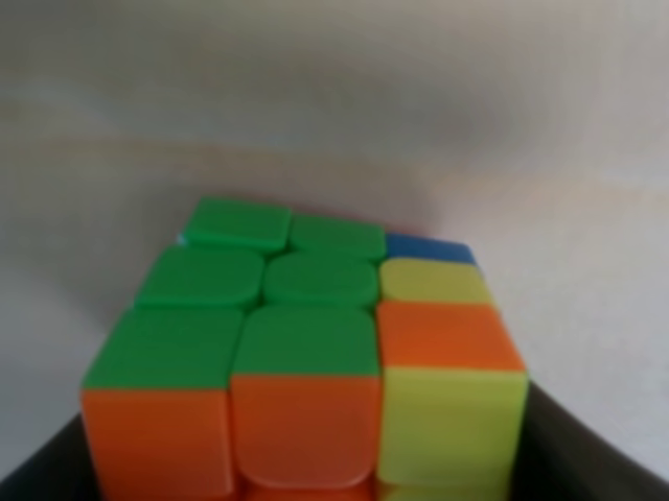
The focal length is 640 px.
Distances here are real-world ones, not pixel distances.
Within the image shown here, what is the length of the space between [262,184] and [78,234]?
44 mm

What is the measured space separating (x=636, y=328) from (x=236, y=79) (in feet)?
0.364

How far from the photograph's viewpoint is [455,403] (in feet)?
0.296

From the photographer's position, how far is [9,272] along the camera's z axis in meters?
0.152

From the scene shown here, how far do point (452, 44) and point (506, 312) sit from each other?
0.212 ft

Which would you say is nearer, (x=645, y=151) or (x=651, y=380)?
(x=645, y=151)

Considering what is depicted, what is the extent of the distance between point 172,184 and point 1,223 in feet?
0.133

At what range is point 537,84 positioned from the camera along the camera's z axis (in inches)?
5.26

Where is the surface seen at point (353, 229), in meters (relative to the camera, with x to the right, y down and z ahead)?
(0.003, -0.007, 0.129)

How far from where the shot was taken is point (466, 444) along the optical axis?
93mm

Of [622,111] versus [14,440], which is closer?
[622,111]

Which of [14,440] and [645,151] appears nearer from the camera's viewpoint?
[645,151]

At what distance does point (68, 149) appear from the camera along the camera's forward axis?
139 millimetres

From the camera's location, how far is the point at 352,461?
0.302 feet

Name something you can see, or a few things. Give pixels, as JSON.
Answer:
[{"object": "cube", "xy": [304, 346]}]

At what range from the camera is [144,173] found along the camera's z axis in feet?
0.465

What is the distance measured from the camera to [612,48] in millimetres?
131

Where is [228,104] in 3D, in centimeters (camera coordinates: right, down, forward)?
(-2.4, -3.4, 13.5)
